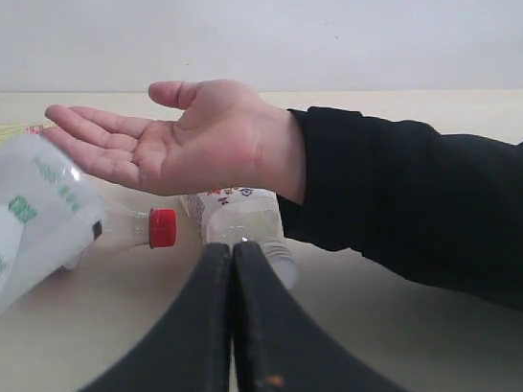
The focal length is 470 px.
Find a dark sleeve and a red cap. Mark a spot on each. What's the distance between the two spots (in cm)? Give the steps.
Dark sleeve: at (399, 194), depth ≈ 25.3 cm
Red cap: at (161, 228), depth ≈ 36.1 cm
Difference in the image plane ≈ 14.7 cm
Depth difference = 36.1 - 25.3 = 10.8 cm
Distance = √(difference in the image plane² + depth difference²) = √(14.7² + 10.8²) = 18.2 cm
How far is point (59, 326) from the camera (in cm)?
34.9
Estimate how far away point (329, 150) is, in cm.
26.0
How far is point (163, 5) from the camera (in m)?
0.625
